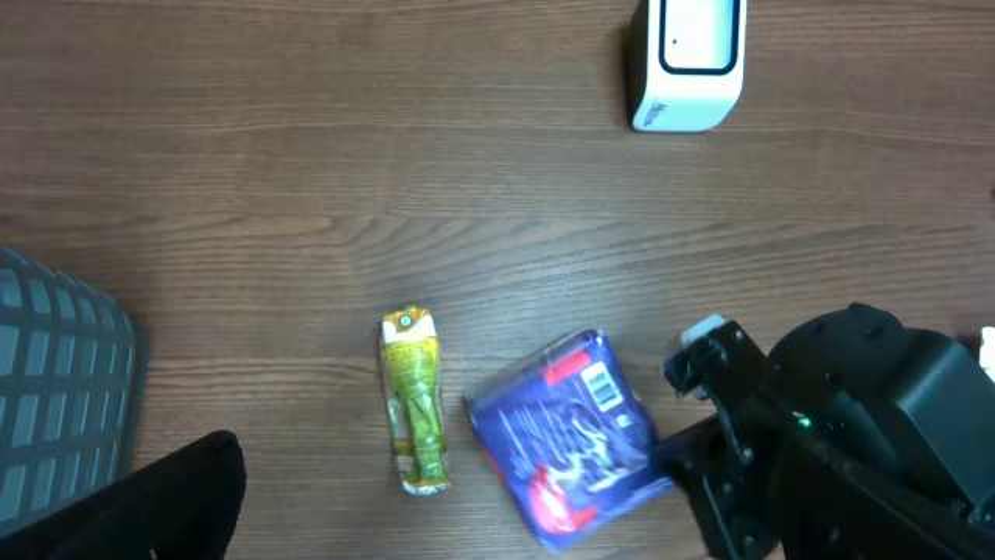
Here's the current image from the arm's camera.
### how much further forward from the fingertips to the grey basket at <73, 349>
19.1 centimetres forward.

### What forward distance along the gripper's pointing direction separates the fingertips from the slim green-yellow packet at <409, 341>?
24.9 centimetres.

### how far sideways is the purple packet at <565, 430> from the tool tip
4.8 centimetres to the right.

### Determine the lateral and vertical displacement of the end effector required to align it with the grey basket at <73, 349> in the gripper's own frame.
It's 26.7 centimetres to the left and 10.4 centimetres down.

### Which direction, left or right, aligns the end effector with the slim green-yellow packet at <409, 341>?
The slim green-yellow packet at <409, 341>? left.

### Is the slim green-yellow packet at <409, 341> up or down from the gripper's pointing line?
It's down.

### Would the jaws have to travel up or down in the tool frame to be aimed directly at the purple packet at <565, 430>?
Go down.

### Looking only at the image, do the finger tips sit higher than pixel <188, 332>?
No.

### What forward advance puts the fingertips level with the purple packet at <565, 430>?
Approximately 21.7 centimetres.

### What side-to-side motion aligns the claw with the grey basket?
Should be 26.7 centimetres to the left.

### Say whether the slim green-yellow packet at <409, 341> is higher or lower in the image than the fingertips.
In the image, the slim green-yellow packet at <409, 341> appears higher than the fingertips.

